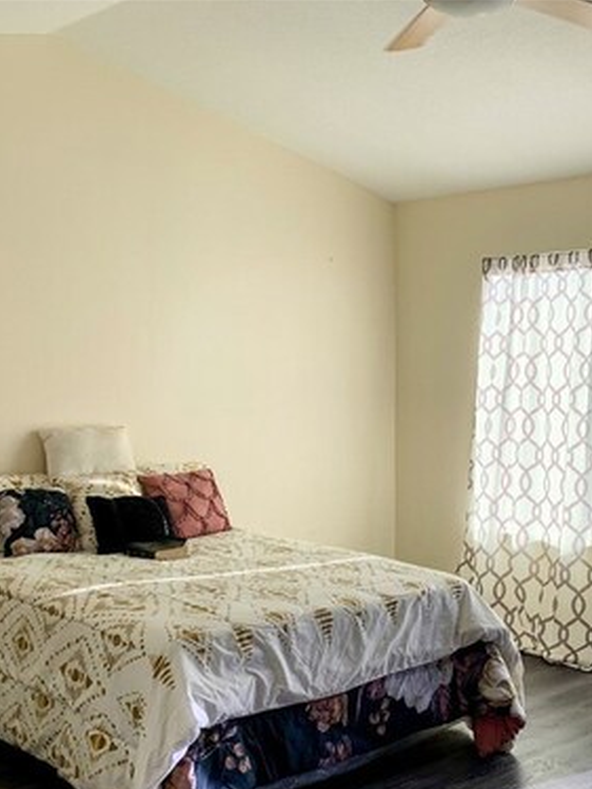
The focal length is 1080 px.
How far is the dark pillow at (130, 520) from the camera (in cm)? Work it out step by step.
Endpoints: (92, 525), (173, 525)
Physical size: about 33.4 cm
Size in pixels = 173 - 92 = 81 px
Distance = focal length * physical size / size in pixels = 1080 * 33.4 / 81 = 445.3 cm
